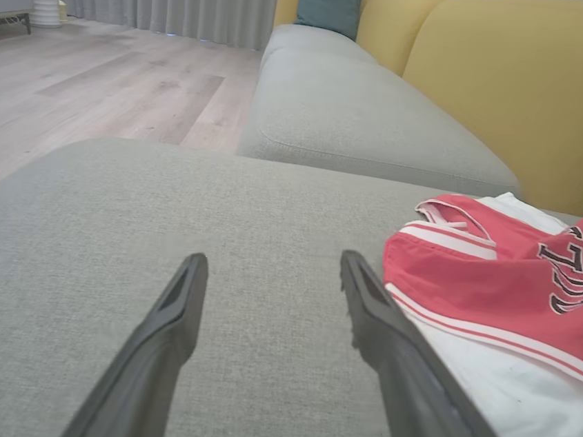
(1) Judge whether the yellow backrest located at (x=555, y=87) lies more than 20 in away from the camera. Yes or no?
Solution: Yes
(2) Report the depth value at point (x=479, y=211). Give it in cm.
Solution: 38.2 cm
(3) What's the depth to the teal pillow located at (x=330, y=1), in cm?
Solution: 239.6 cm
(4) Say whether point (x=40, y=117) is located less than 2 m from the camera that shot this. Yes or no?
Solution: Yes
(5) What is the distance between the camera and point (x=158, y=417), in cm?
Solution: 6.5 cm
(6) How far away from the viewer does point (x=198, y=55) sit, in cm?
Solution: 267.7 cm
